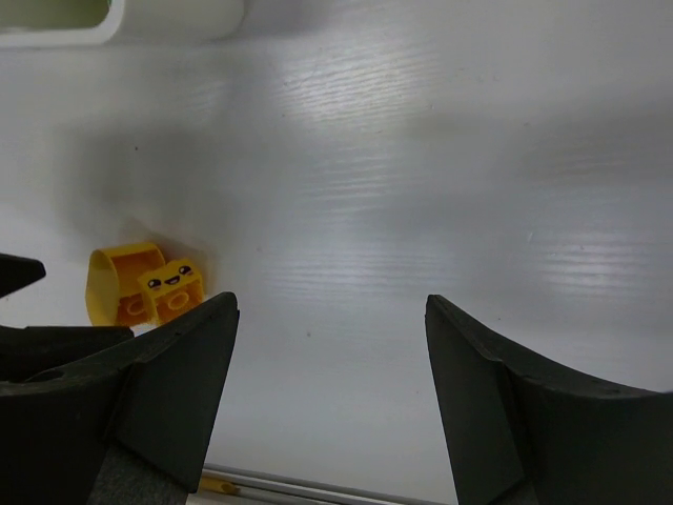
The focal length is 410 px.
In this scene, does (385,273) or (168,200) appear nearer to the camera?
(385,273)

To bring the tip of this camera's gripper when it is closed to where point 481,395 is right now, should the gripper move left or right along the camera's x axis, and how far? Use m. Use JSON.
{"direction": "right", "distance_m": 0.035}

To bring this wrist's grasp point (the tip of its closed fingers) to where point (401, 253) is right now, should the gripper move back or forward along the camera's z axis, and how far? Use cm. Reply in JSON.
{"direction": "forward", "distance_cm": 7.0}

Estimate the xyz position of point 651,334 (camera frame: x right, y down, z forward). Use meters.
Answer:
(0.147, 0.041, 0.196)

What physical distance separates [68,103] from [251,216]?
13.3 cm

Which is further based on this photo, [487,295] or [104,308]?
[104,308]

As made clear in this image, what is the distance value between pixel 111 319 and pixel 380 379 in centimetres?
16.6

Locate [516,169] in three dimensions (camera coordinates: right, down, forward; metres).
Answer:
(0.077, -0.036, 0.186)

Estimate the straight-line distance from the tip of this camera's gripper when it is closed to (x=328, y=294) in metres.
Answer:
0.10

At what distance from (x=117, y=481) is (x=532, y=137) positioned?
0.609 feet

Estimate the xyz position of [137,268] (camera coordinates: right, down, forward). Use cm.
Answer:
(-12.5, 1.2, 24.6)

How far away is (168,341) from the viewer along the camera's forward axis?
0.10m

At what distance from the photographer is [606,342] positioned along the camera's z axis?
0.20 meters

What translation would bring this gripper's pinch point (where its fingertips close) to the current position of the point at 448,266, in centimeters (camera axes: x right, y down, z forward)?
(5.9, -1.0, 6.5)

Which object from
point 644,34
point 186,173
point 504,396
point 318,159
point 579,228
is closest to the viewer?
point 504,396

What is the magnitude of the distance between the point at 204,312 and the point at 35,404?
2.57 inches

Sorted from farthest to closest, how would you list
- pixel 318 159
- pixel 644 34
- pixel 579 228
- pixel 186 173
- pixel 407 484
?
pixel 407 484, pixel 186 173, pixel 318 159, pixel 579 228, pixel 644 34

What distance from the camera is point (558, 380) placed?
7.2 cm

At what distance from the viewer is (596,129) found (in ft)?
0.56

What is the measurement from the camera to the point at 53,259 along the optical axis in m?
0.31

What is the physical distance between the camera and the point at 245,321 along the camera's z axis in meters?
0.27

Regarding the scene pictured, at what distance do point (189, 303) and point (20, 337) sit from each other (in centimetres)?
9.3

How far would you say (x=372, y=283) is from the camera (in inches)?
9.13

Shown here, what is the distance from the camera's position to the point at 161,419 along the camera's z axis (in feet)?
0.29

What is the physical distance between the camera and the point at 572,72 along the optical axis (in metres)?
0.17

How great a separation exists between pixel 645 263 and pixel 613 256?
13 mm

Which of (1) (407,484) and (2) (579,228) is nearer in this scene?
(2) (579,228)
